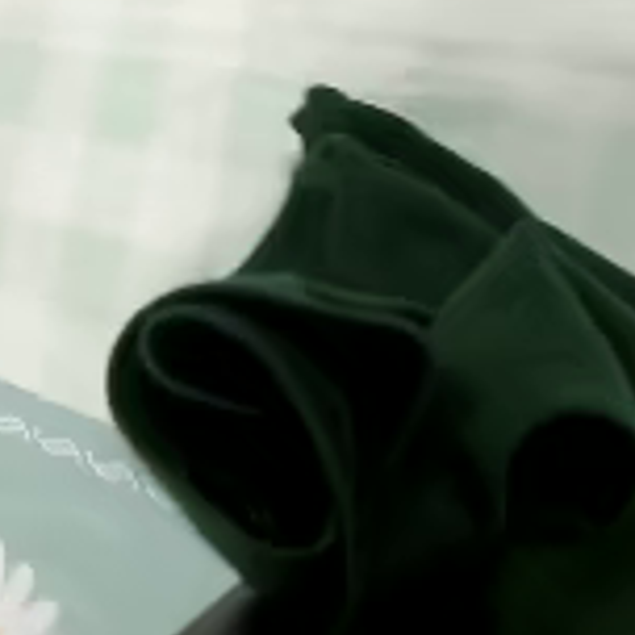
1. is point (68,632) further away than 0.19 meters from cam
yes
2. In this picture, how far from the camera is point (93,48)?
0.449 meters
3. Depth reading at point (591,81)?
0.323 meters
